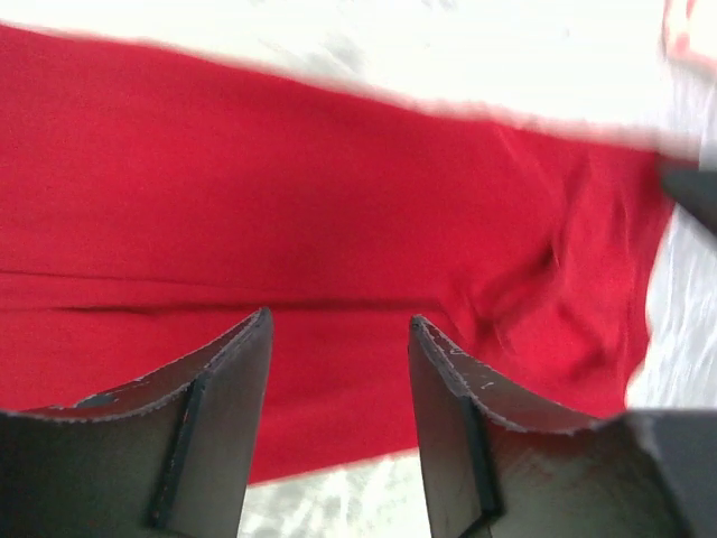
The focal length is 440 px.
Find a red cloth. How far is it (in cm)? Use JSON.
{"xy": [183, 193], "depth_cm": 21.7}
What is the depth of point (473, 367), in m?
0.10
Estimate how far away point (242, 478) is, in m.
0.12
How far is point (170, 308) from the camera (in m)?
0.23
